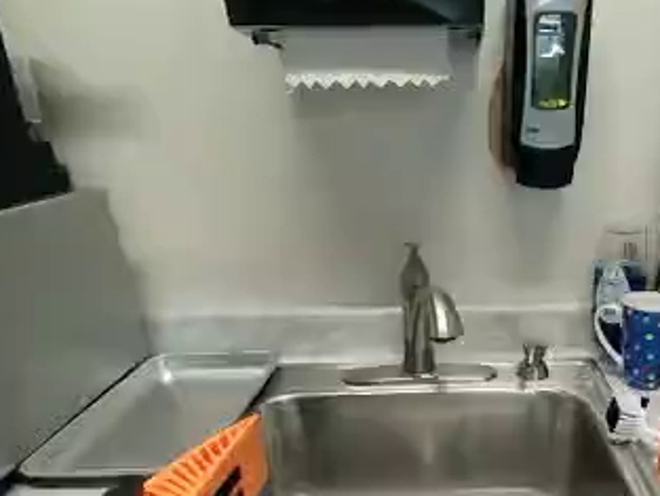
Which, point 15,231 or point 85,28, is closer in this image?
point 15,231

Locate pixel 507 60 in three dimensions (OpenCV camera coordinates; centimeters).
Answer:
(26.2, -27.9, 74.9)

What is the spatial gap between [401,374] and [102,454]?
16.89 inches

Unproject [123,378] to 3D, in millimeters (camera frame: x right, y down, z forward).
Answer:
(-327, 219, 906)

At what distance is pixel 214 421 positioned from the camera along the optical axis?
2.547ft

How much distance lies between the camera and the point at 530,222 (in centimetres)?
83.0

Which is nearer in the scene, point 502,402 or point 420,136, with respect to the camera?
point 502,402

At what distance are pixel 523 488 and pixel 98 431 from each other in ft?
2.117

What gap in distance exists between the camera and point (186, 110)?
0.914m

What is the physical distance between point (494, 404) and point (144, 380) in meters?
0.583

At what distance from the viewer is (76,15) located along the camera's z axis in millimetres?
911

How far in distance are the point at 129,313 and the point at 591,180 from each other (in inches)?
31.60

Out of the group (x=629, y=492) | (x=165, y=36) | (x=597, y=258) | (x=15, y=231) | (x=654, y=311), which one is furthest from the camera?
(x=165, y=36)

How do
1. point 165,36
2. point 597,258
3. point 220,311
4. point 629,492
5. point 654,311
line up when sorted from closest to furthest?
1. point 629,492
2. point 654,311
3. point 597,258
4. point 165,36
5. point 220,311

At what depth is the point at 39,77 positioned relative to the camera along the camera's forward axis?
0.951 metres

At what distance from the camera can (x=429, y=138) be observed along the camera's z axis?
0.838 metres

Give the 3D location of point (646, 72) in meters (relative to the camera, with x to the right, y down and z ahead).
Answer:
(0.482, -0.276, 0.726)

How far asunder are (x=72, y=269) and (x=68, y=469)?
0.900 ft

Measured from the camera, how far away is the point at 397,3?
60.1 centimetres

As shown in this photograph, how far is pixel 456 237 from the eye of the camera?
2.845ft

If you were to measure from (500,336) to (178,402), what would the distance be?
54.3 centimetres

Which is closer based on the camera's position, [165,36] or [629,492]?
[629,492]

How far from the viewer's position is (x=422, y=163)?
33.49 inches
